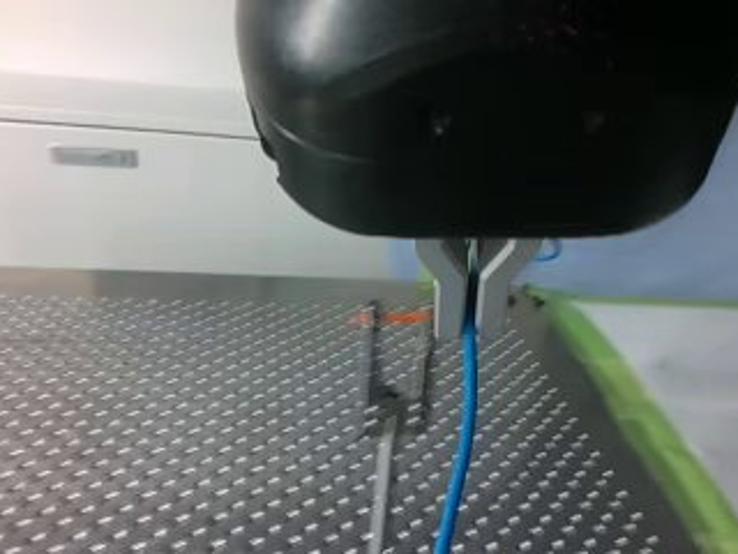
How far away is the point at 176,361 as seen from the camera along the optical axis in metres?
0.540

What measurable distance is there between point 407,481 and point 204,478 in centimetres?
12.2

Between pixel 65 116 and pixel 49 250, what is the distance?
205 millimetres

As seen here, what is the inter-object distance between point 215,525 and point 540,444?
224 mm

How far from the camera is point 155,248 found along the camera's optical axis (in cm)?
114.0

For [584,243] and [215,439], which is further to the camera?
[584,243]

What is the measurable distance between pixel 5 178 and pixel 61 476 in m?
0.788

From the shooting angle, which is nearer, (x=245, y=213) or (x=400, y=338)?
(x=400, y=338)

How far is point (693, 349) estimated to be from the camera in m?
0.645

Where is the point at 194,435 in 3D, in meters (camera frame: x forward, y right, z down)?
(0.463, -0.113, 0.103)

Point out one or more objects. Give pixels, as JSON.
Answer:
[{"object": "blue cable", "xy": [460, 460]}, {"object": "clip", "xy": [386, 400]}]

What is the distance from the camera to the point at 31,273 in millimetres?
659

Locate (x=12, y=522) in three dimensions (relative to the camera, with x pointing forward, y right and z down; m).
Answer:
(0.379, -0.187, 0.130)

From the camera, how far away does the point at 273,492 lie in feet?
1.360

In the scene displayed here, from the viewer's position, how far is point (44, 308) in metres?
0.598

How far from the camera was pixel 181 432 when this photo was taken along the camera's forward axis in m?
0.461

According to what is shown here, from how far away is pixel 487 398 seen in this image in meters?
0.529

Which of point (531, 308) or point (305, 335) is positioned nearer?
point (305, 335)
